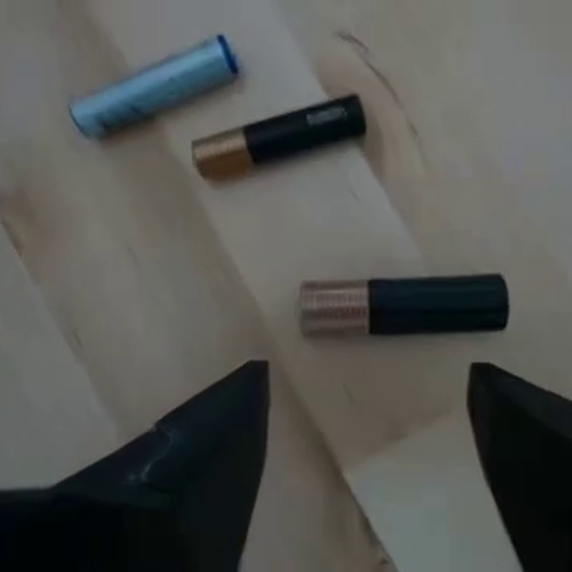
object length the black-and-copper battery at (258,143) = 44 mm
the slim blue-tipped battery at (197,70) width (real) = 10 mm
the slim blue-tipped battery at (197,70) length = 43 mm
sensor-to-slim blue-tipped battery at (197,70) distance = 129 mm
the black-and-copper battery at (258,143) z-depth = 127 mm
